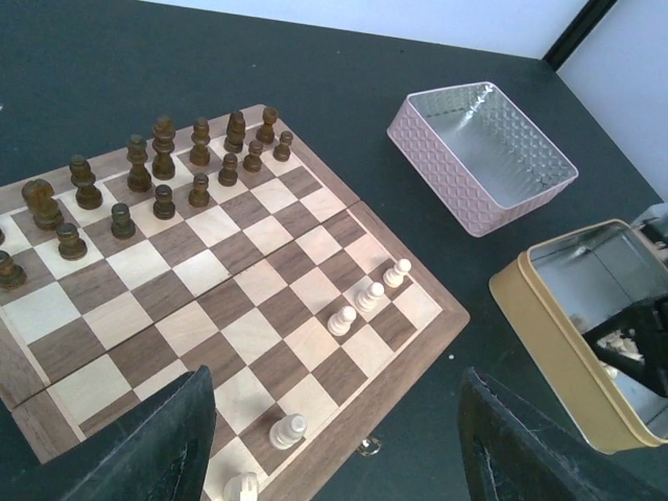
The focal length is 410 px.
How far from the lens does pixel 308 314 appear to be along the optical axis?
0.300m

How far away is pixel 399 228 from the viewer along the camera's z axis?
41.1 centimetres

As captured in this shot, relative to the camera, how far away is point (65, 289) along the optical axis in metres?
0.254

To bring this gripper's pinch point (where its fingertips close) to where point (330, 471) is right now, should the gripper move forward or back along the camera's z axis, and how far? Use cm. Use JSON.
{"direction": "forward", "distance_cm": 15.4}

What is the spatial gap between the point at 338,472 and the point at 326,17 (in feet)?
1.931

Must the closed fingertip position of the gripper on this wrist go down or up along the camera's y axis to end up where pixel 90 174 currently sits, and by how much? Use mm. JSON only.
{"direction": "up", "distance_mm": 86}

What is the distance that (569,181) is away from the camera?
18.44 inches

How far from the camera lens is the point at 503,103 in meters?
0.533

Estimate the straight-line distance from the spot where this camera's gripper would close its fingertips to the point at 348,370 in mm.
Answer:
199

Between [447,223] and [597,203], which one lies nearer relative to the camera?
[447,223]

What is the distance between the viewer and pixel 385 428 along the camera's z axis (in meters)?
0.299

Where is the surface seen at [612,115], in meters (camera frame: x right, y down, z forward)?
(0.496, -0.248, 0.727)

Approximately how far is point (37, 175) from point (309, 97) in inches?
11.28

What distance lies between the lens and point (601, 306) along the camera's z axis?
442 millimetres

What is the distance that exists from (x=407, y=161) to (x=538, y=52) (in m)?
0.531

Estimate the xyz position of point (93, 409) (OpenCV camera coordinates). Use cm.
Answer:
(-13.5, 8.7, 22.6)

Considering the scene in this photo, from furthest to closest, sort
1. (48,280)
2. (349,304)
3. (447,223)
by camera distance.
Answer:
(447,223), (349,304), (48,280)

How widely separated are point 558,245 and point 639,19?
53.3cm

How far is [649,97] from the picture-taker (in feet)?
2.213

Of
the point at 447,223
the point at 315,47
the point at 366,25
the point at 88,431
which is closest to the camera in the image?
the point at 88,431

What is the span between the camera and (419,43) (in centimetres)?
64.7

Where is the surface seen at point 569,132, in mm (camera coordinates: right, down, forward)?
(374, -195, 650)

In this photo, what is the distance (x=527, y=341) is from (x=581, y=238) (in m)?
0.159

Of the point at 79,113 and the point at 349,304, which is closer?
the point at 349,304

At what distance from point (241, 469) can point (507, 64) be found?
2.478 ft

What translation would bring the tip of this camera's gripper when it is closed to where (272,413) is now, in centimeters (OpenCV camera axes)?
(-4.0, 6.8, 16.0)

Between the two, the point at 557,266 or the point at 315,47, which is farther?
the point at 315,47
